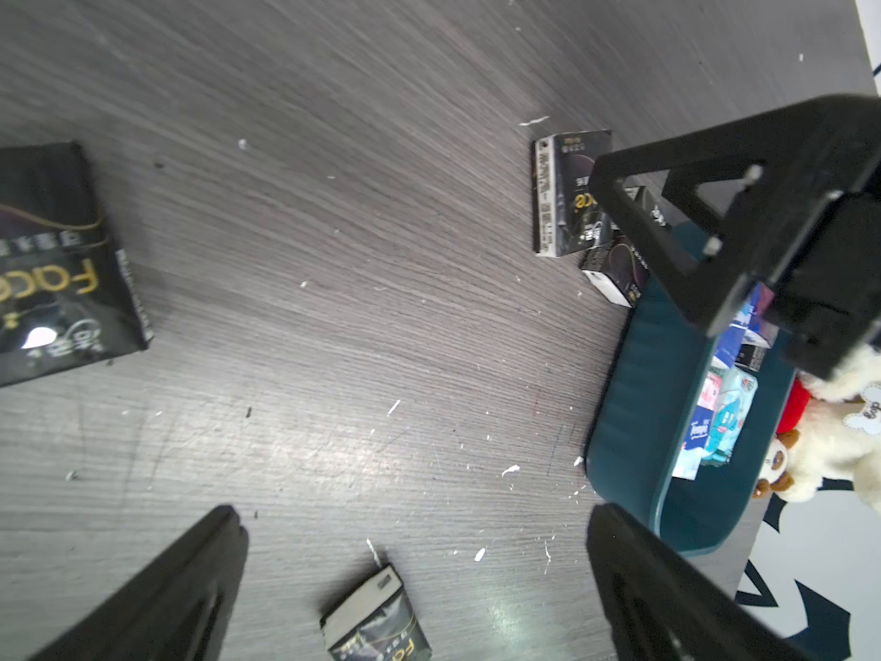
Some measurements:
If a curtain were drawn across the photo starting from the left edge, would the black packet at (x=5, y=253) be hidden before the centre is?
yes
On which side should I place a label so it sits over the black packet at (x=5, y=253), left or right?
left
